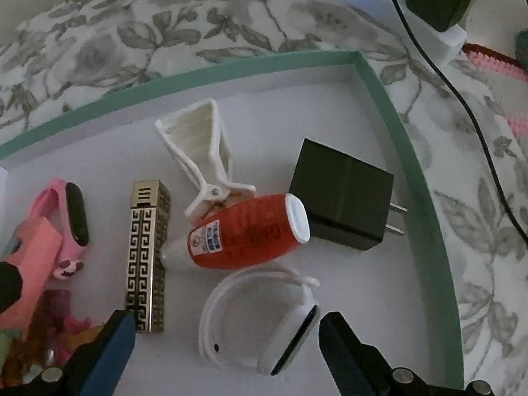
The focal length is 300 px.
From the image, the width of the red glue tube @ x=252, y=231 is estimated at 2.6 centimeters.
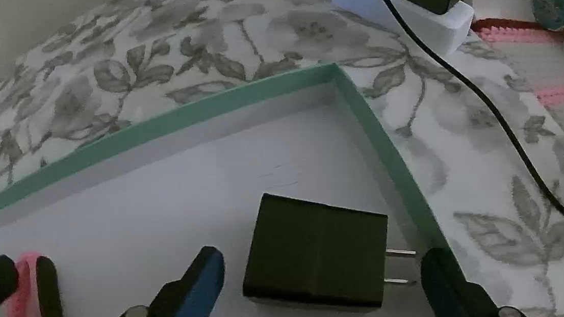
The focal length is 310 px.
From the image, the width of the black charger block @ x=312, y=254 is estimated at 5.0 centimeters.
